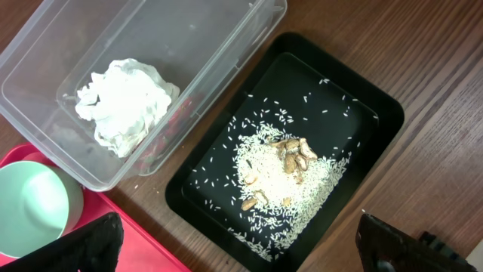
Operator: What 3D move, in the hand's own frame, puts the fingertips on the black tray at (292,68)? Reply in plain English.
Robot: Move 7.1 cm to the right, 1.5 cm up and 27.4 cm forward.
